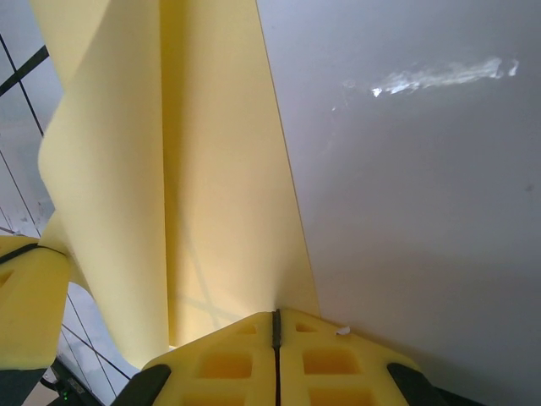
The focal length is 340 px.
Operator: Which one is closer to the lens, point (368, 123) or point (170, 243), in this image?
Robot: Point (368, 123)
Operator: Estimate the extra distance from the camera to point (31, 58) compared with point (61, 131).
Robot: 5.2 centimeters
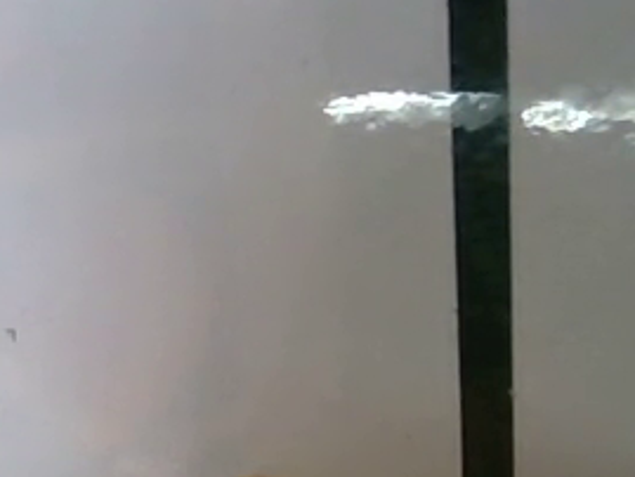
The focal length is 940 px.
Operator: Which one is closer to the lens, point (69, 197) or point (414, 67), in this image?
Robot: Point (414, 67)
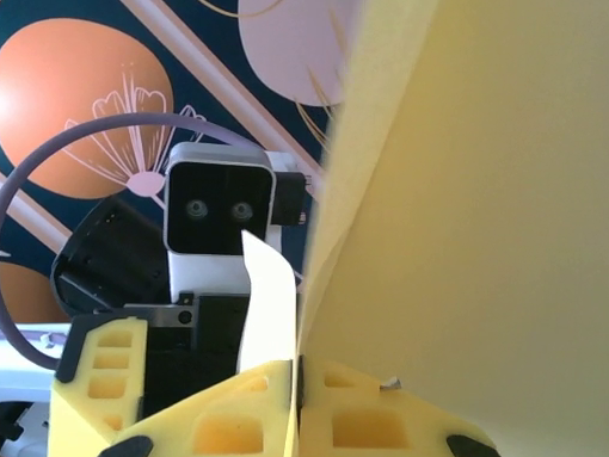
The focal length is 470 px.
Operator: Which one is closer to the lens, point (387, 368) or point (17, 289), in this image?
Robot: Point (387, 368)
